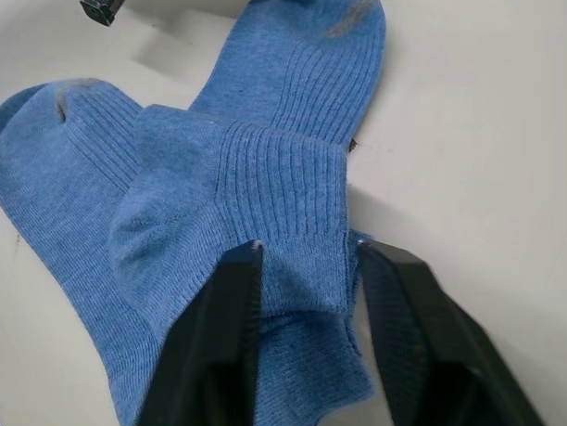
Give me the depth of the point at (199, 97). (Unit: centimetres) 17.1 cm.
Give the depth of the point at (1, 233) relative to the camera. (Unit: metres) 0.160 m.
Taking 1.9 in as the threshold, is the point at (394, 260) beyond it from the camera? Yes.
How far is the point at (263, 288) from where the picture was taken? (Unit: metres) 0.105 m.
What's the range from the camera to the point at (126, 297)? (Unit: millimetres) 129 mm.
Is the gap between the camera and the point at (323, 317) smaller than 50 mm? No.
